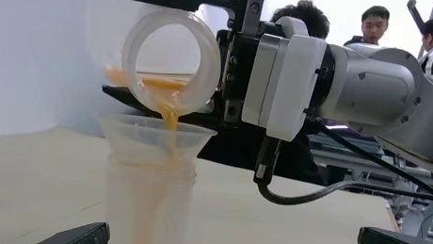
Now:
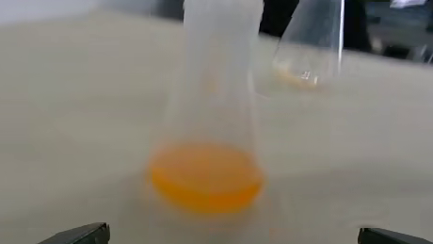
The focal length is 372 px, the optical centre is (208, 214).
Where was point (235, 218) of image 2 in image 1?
out of view
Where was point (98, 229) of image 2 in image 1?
on the gripper
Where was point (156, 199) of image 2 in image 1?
out of view
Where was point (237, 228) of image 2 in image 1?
out of view
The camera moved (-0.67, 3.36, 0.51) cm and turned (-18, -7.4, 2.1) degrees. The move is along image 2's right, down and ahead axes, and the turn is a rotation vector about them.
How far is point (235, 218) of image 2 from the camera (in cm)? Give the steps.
Same point in image 1: out of view, so can't triangulate
Depth ≈ 23.5 cm
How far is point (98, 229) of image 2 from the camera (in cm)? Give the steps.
Same point in image 1: it moves with the camera, so can't triangulate
Depth ≈ 9.6 cm
